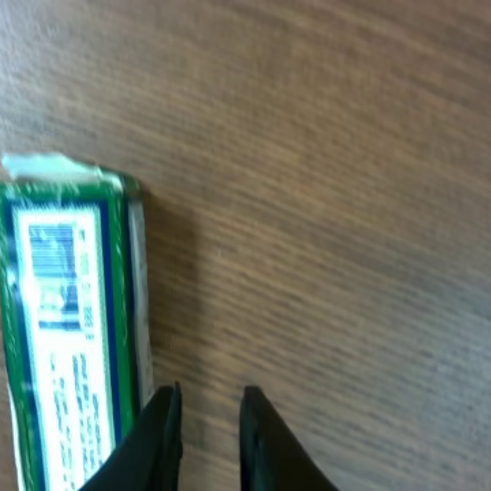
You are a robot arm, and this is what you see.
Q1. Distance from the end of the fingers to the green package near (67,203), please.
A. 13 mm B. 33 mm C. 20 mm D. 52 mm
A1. D. 52 mm

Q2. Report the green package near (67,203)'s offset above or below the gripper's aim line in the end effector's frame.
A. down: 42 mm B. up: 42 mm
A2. B. up: 42 mm

